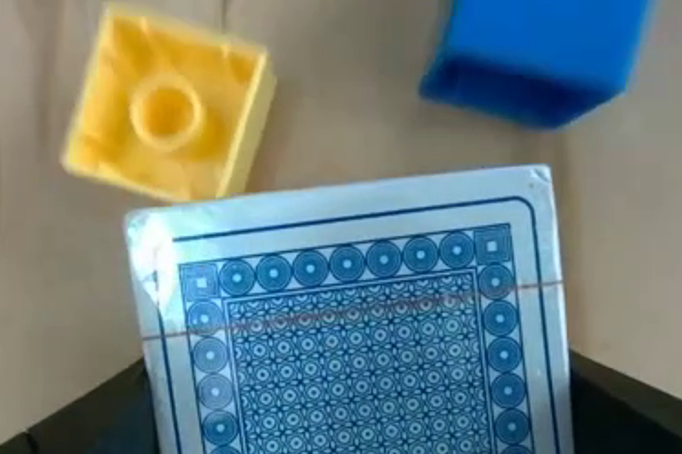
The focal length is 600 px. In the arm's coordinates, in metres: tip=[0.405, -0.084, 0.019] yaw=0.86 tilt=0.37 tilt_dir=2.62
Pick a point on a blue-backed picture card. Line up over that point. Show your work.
Blue-backed picture card: at (364, 416)
Where the gripper would land: (372, 384)
Gap right in the image ≈ -0.002 m
Gap up in the image ≈ -0.001 m
Image right, in the arm's axes = (cos(yaw), sin(yaw)) = (cos(0.86), sin(0.86)) = (0.652, 0.758)
Image up, in the arm's axes = (-sin(yaw), cos(yaw)) = (-0.758, 0.652)
Move = gap right · image right + gap up · image up = -0.002 · (0.652, 0.758) + (-0.001) · (-0.758, 0.652) = (-0.001, -0.002) m
New position = tip + move = (0.405, -0.084) + (-0.001, -0.002) = (0.404, -0.086) m
Distance to move = √((-0.001)² + (-0.002)²) = 0.002 m
Lined up to begin with (within 0.02 m)? 0.002 < 0.02, so yes
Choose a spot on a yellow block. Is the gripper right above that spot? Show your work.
Yellow block: at (169, 127)
Where the gripper would land: (372, 384)
Gap right in the image ≈ -0.038 m
Gap up in the image ≈ 0.048 m
Image right, in the arm's axes = (cos(yaw), sin(yaw)) = (cos(0.86), sin(0.86)) = (0.652, 0.758)
Image up, in the arm's axes = (-sin(yaw), cos(yaw)) = (-0.758, 0.652)
Move = gap right · image right + gap up · image up = -0.038 · (0.652, 0.758) + 0.048 · (-0.758, 0.652) = (-0.061, 0.002) m
New position = tip + move = (0.405, -0.084) + (-0.061, 0.002) = (0.344, -0.082) m
Distance to move = √((-0.061)² + 0.002²) = 0.061 m
Lined up (within 0.02 m)? 0.061 ≥ 0.02, so no
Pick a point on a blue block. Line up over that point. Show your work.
Blue block: at (538, 32)
Where the gripper would land: (372, 384)
Gap right in the image ≈ 0.027 m
Gap up in the image ≈ 0.060 m
Image right, in the arm's axes = (cos(yaw), sin(yaw)) = (cos(0.86), sin(0.86)) = (0.652, 0.758)
Image up, in the arm's axes = (-sin(yaw), cos(yaw)) = (-0.758, 0.652)
Move = gap right · image right + gap up · image up = 0.027 · (0.652, 0.758) + 0.060 · (-0.758, 0.652) = (-0.028, 0.060) m
New position = tip + move = (0.405, -0.084) + (-0.028, 0.060) = (0.377, -0.024) m
Distance to move = √((-0.028)² + 0.060²) = 0.066 m
Lined up to begin with (within 0.02 m)? 0.066 ≥ 0.02, so no
